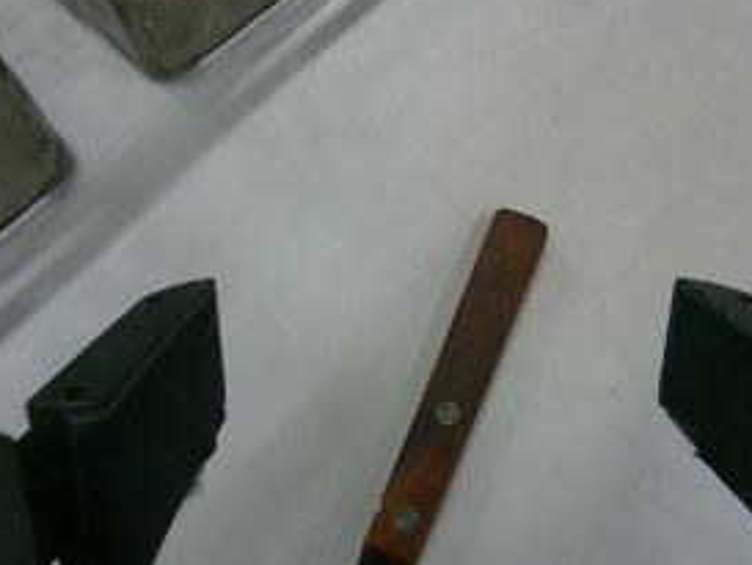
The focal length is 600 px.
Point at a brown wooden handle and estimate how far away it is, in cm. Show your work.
Pixel: (516, 235)
Opposite edges: (387, 562), (524, 216)
Apparent size = √((524 − 387)² + (562 − 216)²) = 372 px
True size ≈ 9.6 cm
Depth = focal length × true size / apparent size = 600 × 9.6 / 372 = 15.5 cm
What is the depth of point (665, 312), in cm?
17.3
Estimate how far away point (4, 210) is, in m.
0.160
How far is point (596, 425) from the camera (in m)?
0.160
